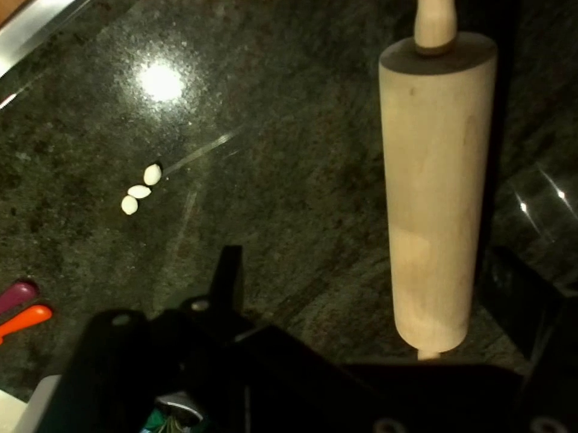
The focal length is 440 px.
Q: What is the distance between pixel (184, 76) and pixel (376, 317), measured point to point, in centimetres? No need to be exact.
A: About 30 centimeters.
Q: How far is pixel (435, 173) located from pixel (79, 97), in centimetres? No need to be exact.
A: 25 centimeters
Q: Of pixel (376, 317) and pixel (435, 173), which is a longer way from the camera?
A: It's pixel (376, 317).
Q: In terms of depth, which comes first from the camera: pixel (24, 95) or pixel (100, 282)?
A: The nearer one is pixel (24, 95).
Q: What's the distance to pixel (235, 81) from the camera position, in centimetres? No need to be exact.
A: Pixel (235, 81) sits about 30 centimeters away.
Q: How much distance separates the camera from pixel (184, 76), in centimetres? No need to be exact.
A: The depth is 30 centimeters.
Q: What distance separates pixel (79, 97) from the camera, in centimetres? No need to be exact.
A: About 31 centimeters from the camera.
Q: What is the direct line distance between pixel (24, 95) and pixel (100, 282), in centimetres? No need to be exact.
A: I get 20 centimeters.
